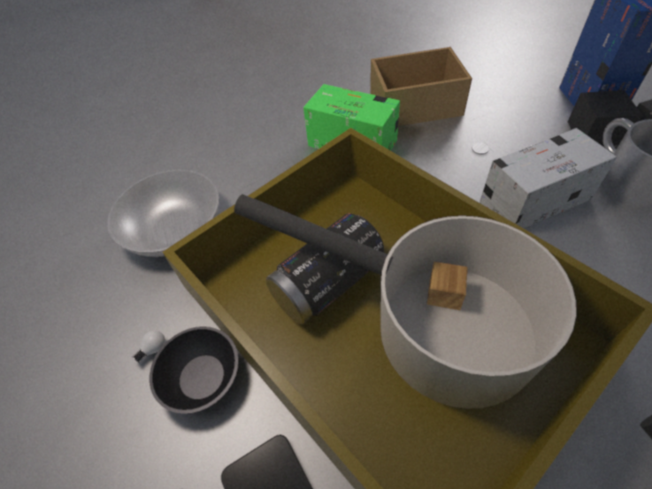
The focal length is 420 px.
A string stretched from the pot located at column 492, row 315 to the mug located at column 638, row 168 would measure 26.8 centimetres.
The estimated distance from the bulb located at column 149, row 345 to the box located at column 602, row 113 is 66.7 centimetres.
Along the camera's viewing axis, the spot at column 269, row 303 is 50.4 centimetres out.
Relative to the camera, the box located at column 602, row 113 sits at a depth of 59.8 centimetres.
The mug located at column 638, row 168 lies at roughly 52.5 centimetres from the camera.
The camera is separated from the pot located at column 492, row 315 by 47.2 centimetres.
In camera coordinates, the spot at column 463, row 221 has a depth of 44.5 centimetres.
